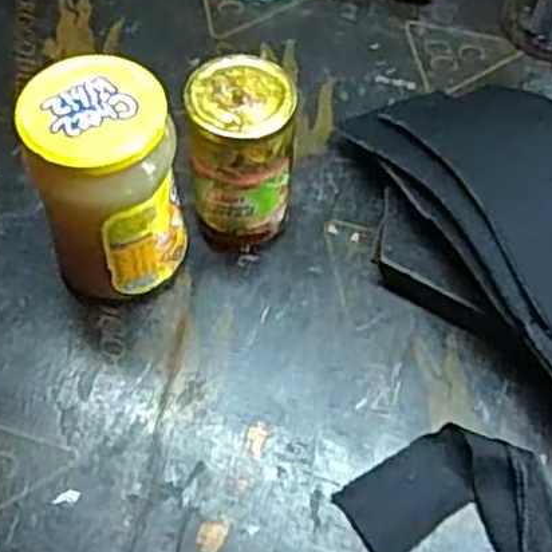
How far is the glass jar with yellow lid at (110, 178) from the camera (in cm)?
45.5
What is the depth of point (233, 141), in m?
0.451
